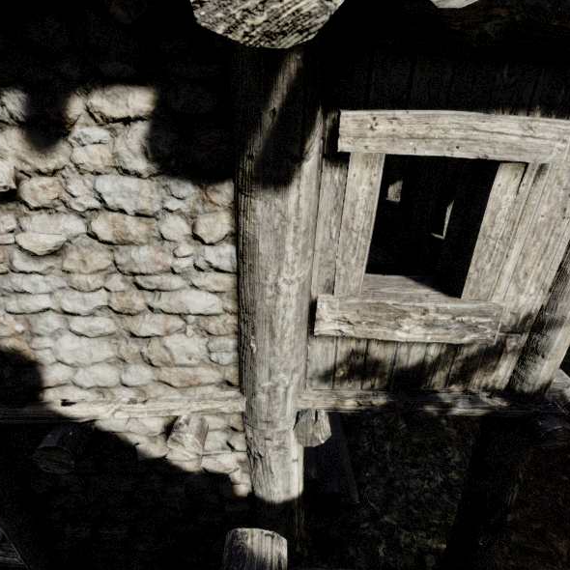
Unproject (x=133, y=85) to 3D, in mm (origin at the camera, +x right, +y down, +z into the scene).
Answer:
(-838, -1106, 1665)

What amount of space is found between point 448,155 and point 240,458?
291 cm

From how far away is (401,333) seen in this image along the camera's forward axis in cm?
237

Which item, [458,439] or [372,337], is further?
[458,439]

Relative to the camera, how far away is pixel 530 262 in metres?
2.22

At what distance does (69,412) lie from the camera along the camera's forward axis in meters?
2.49

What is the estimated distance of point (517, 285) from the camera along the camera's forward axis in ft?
7.55

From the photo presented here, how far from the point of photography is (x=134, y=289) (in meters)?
2.19

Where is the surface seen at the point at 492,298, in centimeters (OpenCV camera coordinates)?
(152, 9, 231)

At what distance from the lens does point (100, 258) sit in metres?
2.10

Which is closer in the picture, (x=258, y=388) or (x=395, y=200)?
(x=258, y=388)

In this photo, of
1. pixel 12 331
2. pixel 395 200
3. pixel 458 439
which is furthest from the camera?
pixel 458 439

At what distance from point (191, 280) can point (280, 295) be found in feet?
2.11

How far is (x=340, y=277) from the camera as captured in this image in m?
2.24

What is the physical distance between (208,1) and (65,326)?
7.50ft

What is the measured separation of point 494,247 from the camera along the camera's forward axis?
7.02ft

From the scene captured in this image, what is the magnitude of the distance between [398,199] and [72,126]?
5.41m

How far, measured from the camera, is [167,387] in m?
2.52

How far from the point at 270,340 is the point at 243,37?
169 centimetres

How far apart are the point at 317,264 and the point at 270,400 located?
1.11 metres

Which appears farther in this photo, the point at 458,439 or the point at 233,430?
the point at 458,439

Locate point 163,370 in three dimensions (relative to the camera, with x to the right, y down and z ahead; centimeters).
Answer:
(-97, 68, 245)

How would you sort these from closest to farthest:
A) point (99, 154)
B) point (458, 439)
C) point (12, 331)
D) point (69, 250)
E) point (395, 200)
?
1. point (99, 154)
2. point (69, 250)
3. point (12, 331)
4. point (395, 200)
5. point (458, 439)
